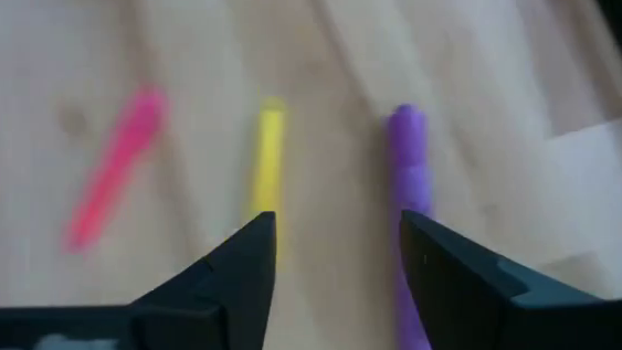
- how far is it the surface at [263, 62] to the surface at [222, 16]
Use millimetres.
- 35 millimetres or so.
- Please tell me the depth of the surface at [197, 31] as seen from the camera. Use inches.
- Somewhere near 7.4 inches.
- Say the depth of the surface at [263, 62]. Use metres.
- About 0.184 metres.
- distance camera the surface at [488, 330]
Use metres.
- The depth is 0.065 metres.
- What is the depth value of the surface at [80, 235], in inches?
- Roughly 6.9 inches from the viewpoint.
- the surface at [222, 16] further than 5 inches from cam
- Yep
